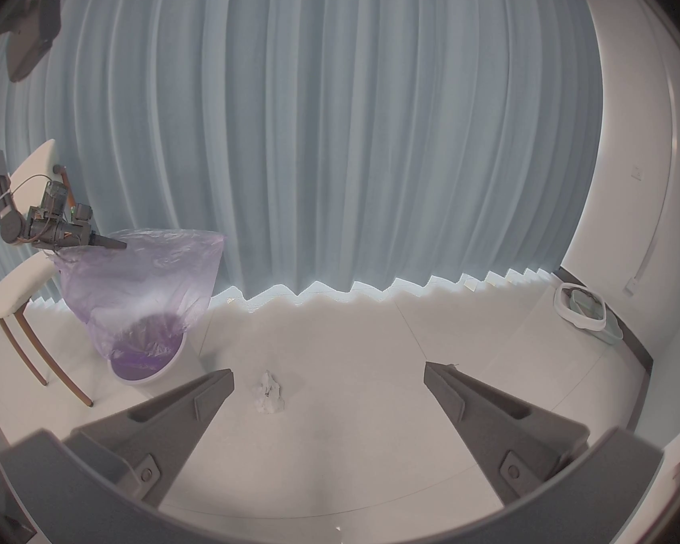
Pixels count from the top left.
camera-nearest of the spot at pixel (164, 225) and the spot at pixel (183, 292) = The spot at pixel (183, 292).
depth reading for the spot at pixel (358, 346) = 0.702 m.
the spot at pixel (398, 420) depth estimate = 0.484 m.
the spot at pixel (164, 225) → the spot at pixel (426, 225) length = 1.002 m.
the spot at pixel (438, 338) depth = 0.728 m.
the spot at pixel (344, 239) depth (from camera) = 0.755 m.
